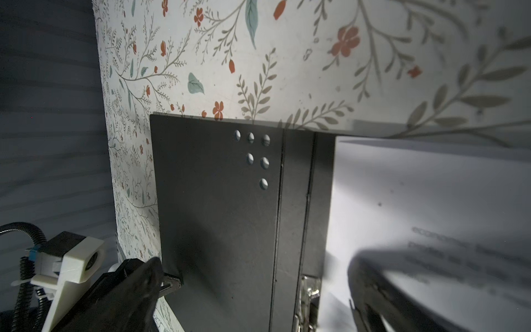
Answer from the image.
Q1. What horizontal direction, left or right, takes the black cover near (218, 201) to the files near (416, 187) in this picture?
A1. Right

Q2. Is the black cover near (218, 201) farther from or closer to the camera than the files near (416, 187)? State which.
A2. Farther

